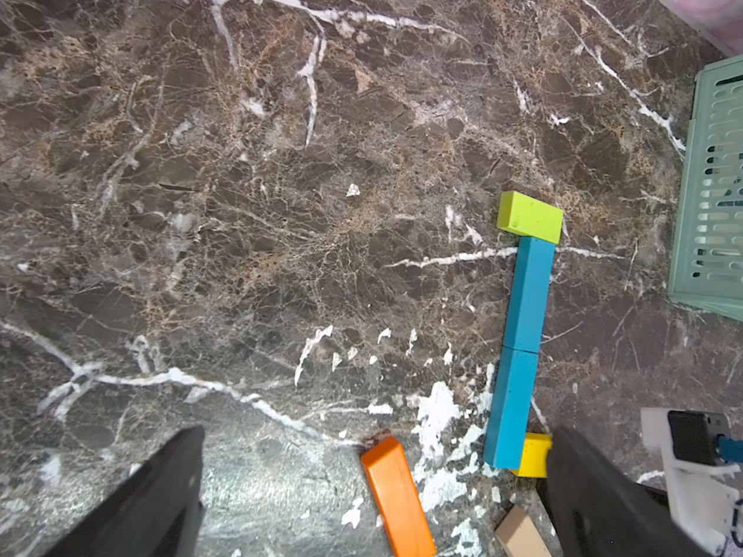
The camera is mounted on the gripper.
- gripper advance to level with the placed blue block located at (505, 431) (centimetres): 15.6
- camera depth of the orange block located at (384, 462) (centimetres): 28.1
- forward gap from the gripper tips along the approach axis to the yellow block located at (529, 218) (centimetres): 24.0
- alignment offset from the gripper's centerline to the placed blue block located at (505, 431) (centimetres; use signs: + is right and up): (10.5, -19.5)
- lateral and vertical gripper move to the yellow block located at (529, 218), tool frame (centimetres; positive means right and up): (12.8, -5.5)
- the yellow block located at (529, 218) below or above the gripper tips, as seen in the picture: above
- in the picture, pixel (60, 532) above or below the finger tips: below
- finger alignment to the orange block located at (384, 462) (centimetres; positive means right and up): (0.5, -17.7)
